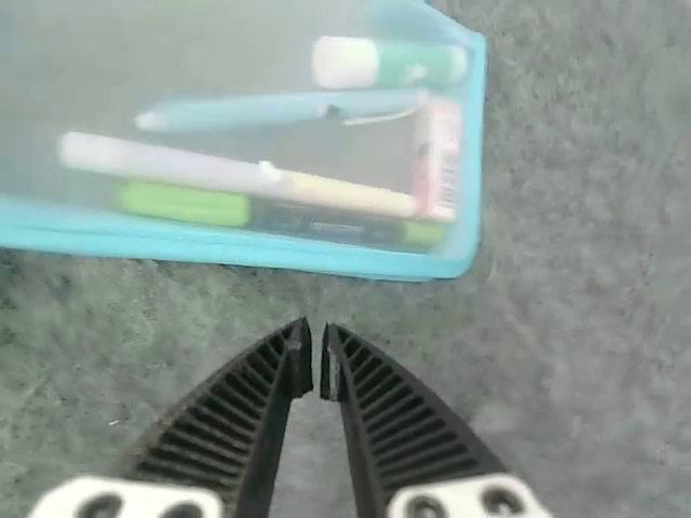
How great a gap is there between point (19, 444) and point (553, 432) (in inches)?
8.72

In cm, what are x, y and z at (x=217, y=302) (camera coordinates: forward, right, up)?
(20.2, -5.7, -1.8)

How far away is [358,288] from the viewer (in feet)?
0.72

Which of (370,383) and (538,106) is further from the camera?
(538,106)

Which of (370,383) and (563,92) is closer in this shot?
(370,383)

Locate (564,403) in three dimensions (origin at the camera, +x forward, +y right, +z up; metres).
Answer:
(0.237, 0.101, -0.070)

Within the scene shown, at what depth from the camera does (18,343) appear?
17.8 cm

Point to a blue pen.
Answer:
(270, 107)

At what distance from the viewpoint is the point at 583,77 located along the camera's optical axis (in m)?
0.29

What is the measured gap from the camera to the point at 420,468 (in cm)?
8.1

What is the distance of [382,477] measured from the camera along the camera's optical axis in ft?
0.26

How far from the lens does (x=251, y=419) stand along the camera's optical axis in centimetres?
9.4

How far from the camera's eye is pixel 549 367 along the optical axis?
0.785 ft

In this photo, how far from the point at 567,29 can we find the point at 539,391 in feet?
0.71

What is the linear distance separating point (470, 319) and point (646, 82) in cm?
20.1

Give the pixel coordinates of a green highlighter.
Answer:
(185, 202)

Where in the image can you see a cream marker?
(227, 173)

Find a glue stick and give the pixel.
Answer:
(388,62)

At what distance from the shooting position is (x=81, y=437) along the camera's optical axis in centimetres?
17.8

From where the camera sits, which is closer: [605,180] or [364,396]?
[364,396]

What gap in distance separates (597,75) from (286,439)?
0.27 m
